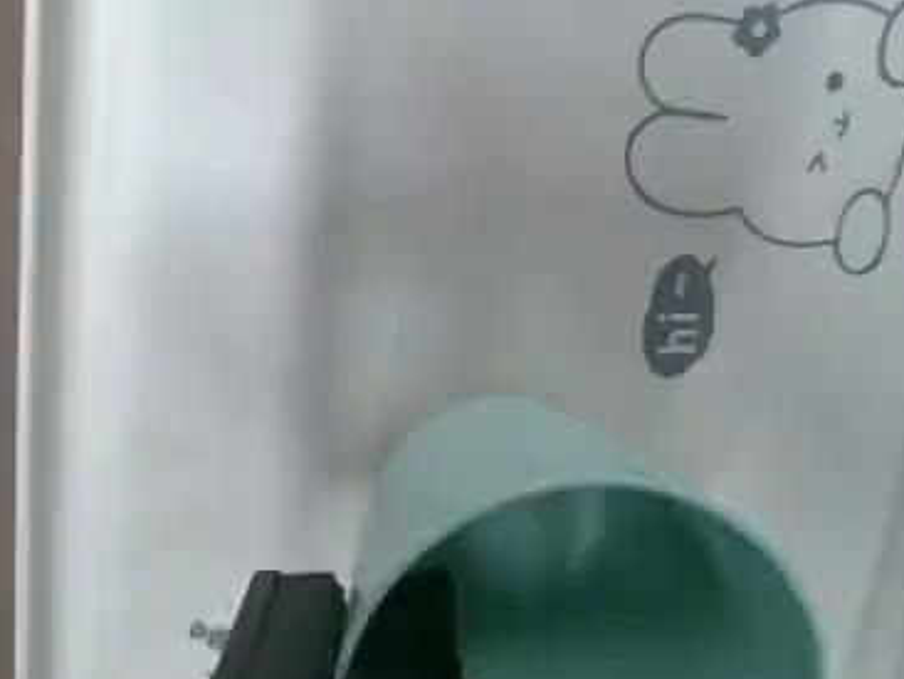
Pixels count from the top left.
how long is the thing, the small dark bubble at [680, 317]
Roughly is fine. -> 27 mm
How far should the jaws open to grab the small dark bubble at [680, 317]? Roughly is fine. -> 15 mm
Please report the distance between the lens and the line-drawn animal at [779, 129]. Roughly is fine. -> 205 mm
